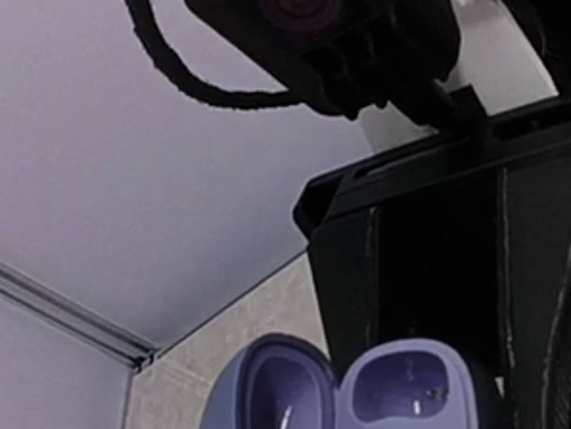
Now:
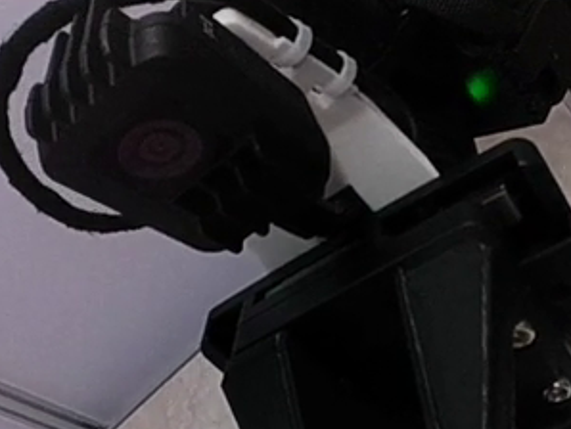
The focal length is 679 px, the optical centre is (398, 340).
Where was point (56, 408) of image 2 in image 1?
[110, 326]
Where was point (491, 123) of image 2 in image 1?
out of view
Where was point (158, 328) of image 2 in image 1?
[223, 255]
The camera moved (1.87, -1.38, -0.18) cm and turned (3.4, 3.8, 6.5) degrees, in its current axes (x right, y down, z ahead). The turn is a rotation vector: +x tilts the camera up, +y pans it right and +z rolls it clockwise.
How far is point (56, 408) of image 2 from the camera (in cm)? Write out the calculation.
Match in image 1: (110, 326)
Lens distortion: too large to triangulate
Estimated depth ≈ 83.0 cm
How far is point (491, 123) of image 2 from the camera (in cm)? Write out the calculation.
Match in image 1: out of view, so can't triangulate
Estimated depth ≈ 25.1 cm
